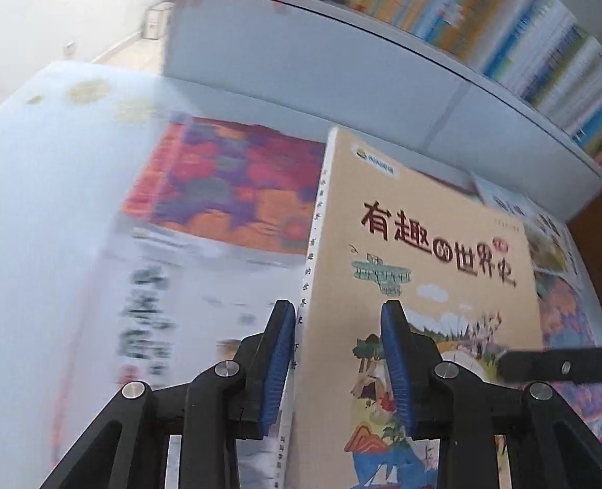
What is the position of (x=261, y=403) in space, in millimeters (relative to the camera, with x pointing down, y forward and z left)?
(39, 71, 11)

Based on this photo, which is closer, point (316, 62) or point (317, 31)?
point (317, 31)

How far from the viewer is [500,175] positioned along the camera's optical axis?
57.7cm

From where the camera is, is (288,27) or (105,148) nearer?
(105,148)

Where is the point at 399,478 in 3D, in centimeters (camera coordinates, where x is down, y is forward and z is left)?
(9.3, 9.6, -3.5)

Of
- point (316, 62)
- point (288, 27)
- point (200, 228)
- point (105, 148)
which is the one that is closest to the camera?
point (200, 228)

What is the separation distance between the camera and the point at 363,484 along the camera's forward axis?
9.3 cm

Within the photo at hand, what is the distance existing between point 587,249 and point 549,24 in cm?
56.1

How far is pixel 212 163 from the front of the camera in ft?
1.178

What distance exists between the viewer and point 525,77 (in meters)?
0.438

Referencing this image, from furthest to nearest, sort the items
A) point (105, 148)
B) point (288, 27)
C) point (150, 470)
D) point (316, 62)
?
point (316, 62), point (288, 27), point (105, 148), point (150, 470)

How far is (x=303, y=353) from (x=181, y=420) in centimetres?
5.6

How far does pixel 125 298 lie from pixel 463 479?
200 mm

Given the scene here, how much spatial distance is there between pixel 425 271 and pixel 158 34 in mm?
2867

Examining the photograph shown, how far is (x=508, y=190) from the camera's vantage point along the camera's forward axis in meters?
0.574

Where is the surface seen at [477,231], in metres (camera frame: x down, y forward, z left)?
(-0.007, 0.161, -0.100)

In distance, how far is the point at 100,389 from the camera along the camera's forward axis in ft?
0.476

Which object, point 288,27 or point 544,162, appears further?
point 544,162

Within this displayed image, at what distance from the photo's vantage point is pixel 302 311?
0.121m

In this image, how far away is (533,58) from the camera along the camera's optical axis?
400 millimetres

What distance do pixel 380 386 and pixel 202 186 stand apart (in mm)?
290

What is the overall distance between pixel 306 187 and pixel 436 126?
0.307 m

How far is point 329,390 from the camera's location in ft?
0.357
